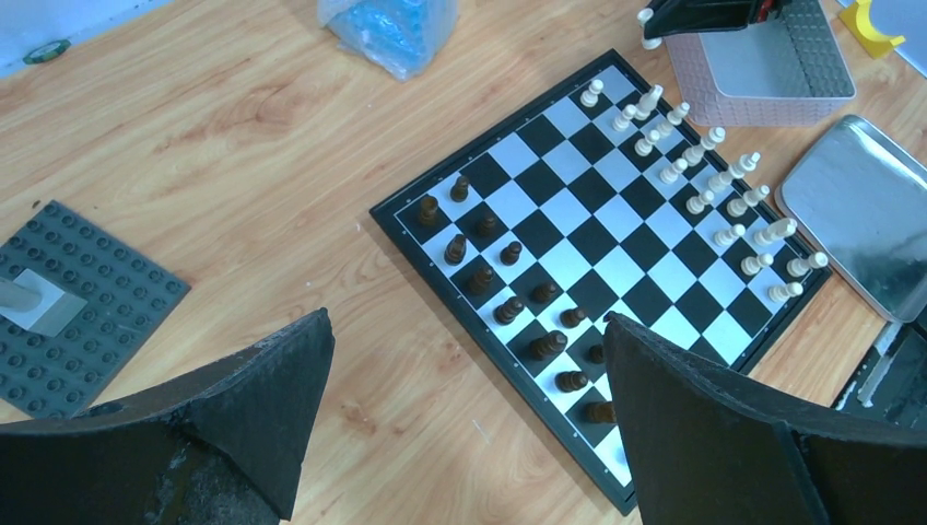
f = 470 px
[request] Still short of the dark grey studded baseplate after the jaws advance 2 in straight ahead? Return a boolean.
[reply] true
[request] Could you work out how far sideways the hand must move to line up with the dark grey studded baseplate in inches? Number only. Count right as positive.
[reply] -11.6
[request] What is the distance between the camera and the board at [577, 197] in inches? Number only.
[reply] 17.1
[request] What direction, left or right, puts the gripper in line with the board at [577, 197]?
[reply] right
